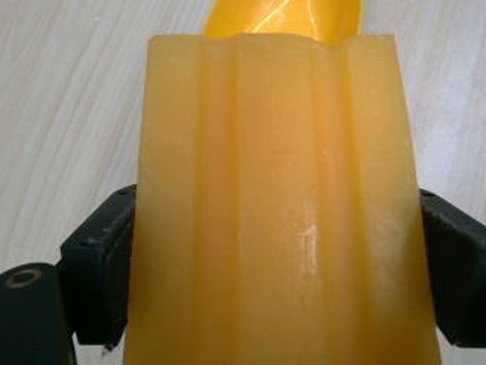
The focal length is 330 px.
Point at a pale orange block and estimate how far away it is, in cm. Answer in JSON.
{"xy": [277, 206], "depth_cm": 7.7}
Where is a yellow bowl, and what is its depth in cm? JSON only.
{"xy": [284, 17], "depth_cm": 21.3}
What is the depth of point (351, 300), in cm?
7.3
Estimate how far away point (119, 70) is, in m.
0.237
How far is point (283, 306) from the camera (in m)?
0.072
